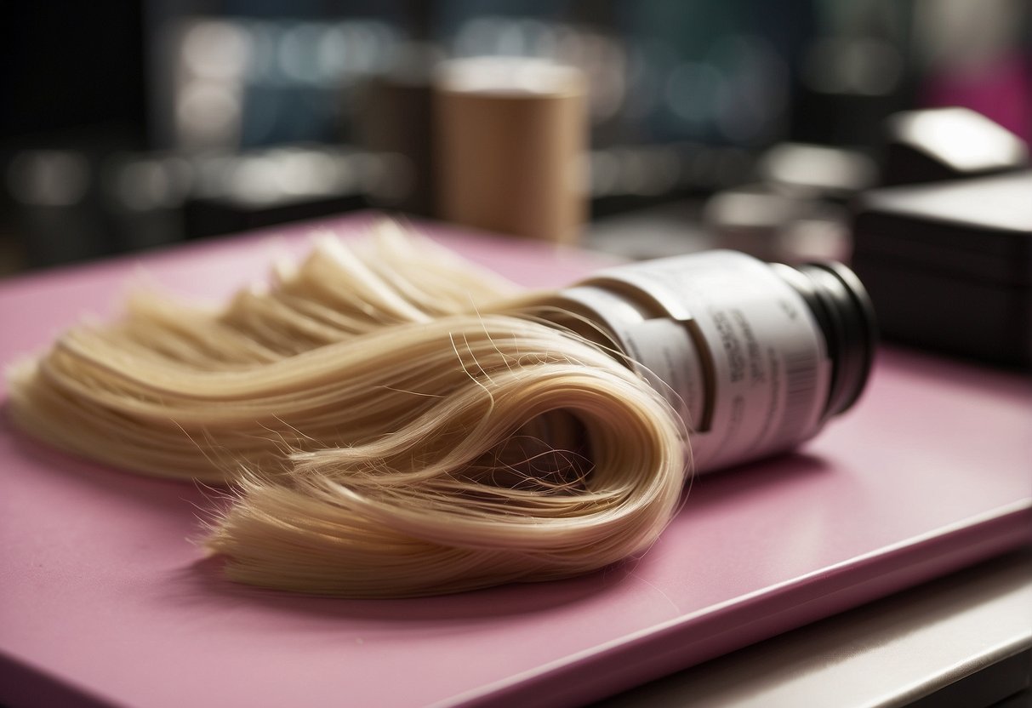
Width-wise, the blurred brown cylinder at <510, 146> comes in at 7.5 centimeters.
End to end, the bottle neck spans about 4.2 centimeters.
The real width of the bottle label at <721, 350> is roughly 4.7 centimeters.
A gripper closing on the bundle of hair needs an opening of about 9.8 centimeters.
Measured from the camera, the farther of the bottle label at <721, 350> and the blurred brown cylinder at <510, 146> is the blurred brown cylinder.
